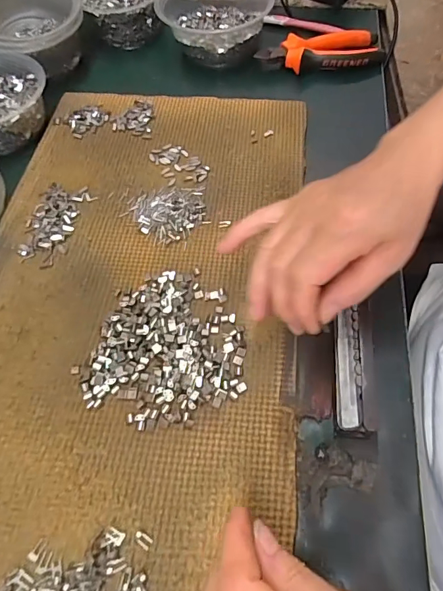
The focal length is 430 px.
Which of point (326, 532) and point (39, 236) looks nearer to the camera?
point (326, 532)

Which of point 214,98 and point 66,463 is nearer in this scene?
point 66,463

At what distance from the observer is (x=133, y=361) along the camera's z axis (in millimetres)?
325

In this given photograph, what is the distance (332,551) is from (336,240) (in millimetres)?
179

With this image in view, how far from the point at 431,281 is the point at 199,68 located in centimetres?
36.9

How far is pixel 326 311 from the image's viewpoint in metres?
0.262

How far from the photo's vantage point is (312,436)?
303mm

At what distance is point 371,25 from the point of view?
1.656 feet

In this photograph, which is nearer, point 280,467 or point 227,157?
point 280,467

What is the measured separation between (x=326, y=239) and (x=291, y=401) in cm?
11.8

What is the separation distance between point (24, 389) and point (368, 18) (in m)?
0.570

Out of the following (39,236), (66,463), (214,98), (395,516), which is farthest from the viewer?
(214,98)

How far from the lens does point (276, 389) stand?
310 millimetres

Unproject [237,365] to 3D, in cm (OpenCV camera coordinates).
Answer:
(1.4, 4.3, 31.8)

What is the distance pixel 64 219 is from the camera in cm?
38.6

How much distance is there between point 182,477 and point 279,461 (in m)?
0.060

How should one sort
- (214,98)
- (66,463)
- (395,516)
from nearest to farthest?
(395,516) < (66,463) < (214,98)

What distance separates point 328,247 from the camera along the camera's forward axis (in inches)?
9.43

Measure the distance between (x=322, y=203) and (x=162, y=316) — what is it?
0.152m

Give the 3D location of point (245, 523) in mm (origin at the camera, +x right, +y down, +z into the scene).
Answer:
(15, 104, 235)

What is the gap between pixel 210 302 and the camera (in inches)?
13.43

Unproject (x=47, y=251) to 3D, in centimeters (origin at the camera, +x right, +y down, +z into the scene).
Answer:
(-14.2, -4.3, 37.7)

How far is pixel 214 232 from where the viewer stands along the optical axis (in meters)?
0.367
